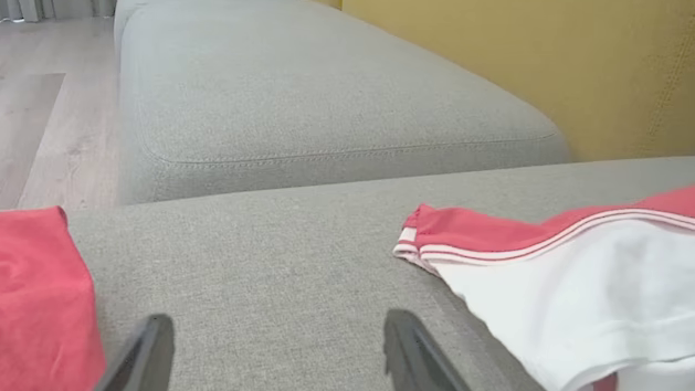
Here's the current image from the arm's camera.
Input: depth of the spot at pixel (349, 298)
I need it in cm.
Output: 28.9 cm
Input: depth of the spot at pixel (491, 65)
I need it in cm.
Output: 96.3 cm
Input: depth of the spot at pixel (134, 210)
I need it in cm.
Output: 39.4 cm
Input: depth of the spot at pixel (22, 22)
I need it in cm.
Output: 308.7 cm
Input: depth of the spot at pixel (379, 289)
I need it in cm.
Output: 29.8 cm
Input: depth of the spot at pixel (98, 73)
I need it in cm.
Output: 217.4 cm
